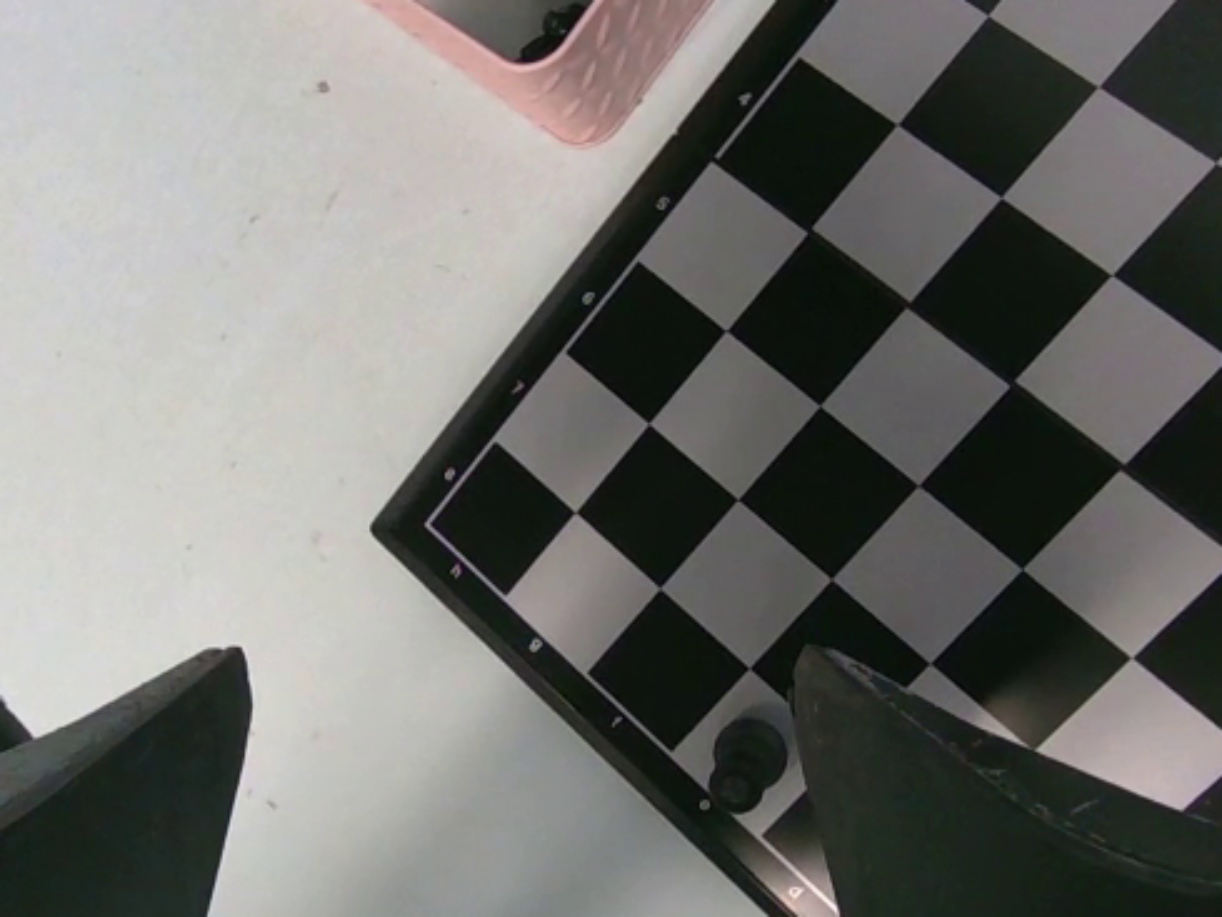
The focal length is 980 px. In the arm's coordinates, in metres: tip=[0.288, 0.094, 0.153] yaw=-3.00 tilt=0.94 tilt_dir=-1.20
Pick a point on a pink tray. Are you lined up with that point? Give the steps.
Pink tray: pixel (583, 88)
Going straight down, the gripper lands at: (659, 628)
Error right in the picture ≈ -0.014 m
Error up in the picture ≈ 0.140 m
Picture right, in the arm's axes = (cos(yaw), sin(yaw)) = (cos(-3.00), sin(-3.00)) = (-0.990, -0.141)
Picture up, in the arm's axes = (-sin(yaw), cos(yaw)) = (0.141, -0.990)
Move = error right × picture right + error up × picture up = -0.014 × (-0.990, -0.141) + 0.140 × (0.141, -0.990) = (0.034, -0.137) m
Goal = tip + move = (0.288, 0.094) + (0.034, -0.137) = (0.322, -0.043) m
Length of the move = √(0.034² + (-0.137)²) = 0.141 m
Lined up (within 0.02 m)? 0.141 ≥ 0.02, so no
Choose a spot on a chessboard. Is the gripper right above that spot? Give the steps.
Chessboard: pixel (923, 378)
Going straight down, the gripper lands at: (659, 628)
Error right in the picture ≈ 0.068 m
Error up in the picture ≈ 0.063 m
Picture right, in the arm's axes = (cos(yaw), sin(yaw)) = (cos(-3.00), sin(-3.00)) = (-0.990, -0.141)
Picture up, in the arm's axes = (-sin(yaw), cos(yaw)) = (0.141, -0.990)
Move = error right × picture right + error up × picture up = 0.068 × (-0.990, -0.141) + 0.063 × (0.141, -0.990) = (-0.058, -0.072) m
Goal = tip + move = (0.288, 0.094) + (-0.058, -0.072) = (0.230, 0.022) m
Length of the move = √((-0.058)² + (-0.072)²) = 0.092 m
Lined up (within 0.02 m)? 0.092 ≥ 0.02, so no
